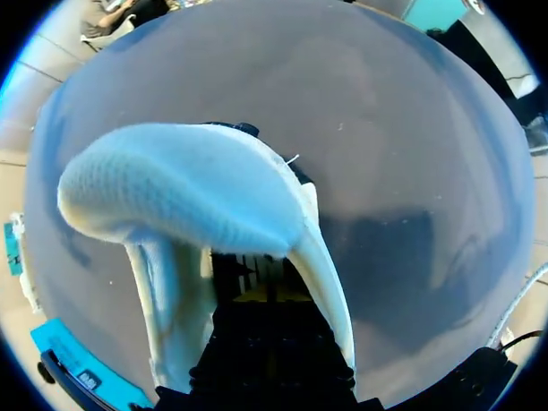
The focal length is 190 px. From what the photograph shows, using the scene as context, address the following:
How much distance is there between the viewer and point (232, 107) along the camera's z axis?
0.137 m

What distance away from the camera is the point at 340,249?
0.132 meters

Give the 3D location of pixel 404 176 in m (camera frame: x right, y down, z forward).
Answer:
(0.109, -0.024, 0.130)

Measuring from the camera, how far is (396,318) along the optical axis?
0.421 ft

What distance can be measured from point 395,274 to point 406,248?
2.4 centimetres

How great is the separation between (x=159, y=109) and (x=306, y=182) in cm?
15.2

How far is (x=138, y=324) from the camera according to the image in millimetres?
140

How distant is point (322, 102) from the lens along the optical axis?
0.134 meters

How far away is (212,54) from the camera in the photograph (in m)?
0.138

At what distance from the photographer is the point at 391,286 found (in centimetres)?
12.9

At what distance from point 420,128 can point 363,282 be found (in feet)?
0.499

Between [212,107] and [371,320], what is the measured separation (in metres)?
0.230

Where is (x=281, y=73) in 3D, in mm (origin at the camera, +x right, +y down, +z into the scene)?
(7, -114, 135)

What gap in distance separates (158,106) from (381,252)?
0.239m

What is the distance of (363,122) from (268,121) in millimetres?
78

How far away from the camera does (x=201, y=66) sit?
5.45 inches

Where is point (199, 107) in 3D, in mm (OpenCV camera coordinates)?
(-64, -85, 138)

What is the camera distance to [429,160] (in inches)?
5.08
